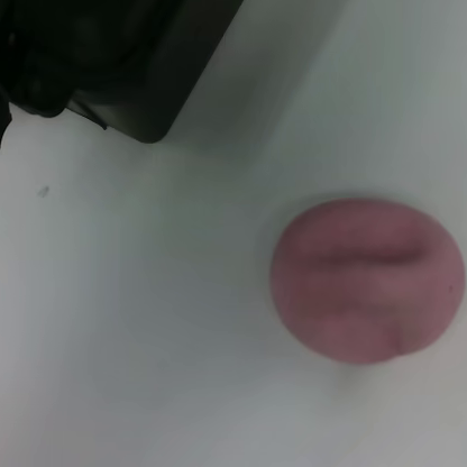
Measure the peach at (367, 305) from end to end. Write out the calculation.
True size: about 6.3 cm
Opposite edges: (367, 199), (367, 364)
Size in pixels = 364 - 199 = 165 px
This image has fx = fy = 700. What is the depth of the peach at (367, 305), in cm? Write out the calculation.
Distance from the camera = focal length * true size / size in pixels = 700 * 6.3 / 165 = 26.7 cm
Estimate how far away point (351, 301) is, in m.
0.263
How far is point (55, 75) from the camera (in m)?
0.208
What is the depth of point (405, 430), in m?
0.283
